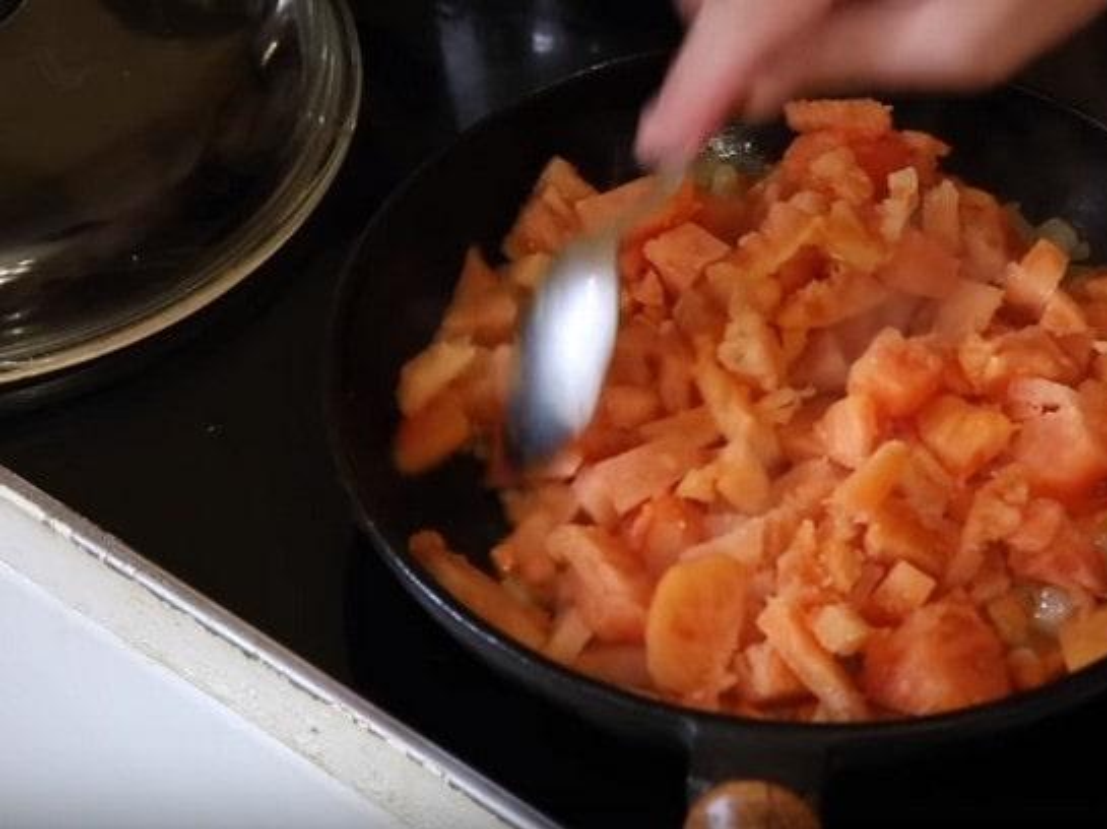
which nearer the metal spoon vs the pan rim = the pan rim
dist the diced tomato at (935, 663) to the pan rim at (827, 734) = 5.6 centimetres
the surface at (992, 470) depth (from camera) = 70.5 centimetres
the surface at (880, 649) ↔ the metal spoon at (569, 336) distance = 13.8 centimetres
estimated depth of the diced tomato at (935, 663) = 64.6 centimetres
